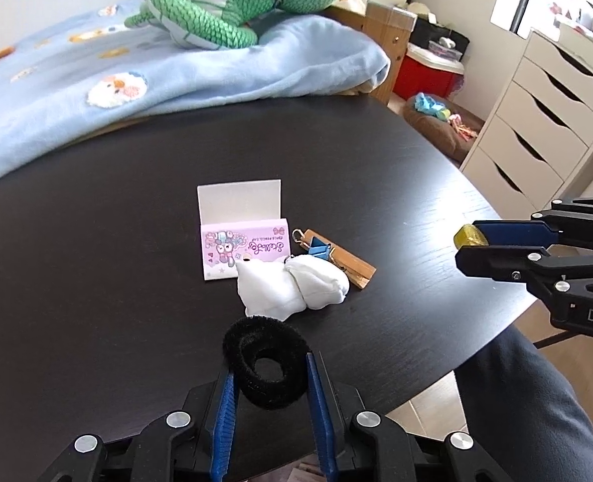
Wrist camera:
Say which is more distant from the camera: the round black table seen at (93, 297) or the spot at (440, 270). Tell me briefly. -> Farther: the spot at (440, 270)
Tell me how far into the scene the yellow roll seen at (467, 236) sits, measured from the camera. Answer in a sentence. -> It's about 16.0 cm away.
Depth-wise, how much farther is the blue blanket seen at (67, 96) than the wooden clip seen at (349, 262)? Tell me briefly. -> Something like 7.8 cm.
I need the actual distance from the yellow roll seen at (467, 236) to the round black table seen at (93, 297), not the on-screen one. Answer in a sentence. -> It's about 25.3 cm.
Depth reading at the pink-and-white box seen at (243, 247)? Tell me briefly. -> 21.9 cm, roughly.
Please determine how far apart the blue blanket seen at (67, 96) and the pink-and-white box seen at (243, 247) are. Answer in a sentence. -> The distance is about 35.2 cm.
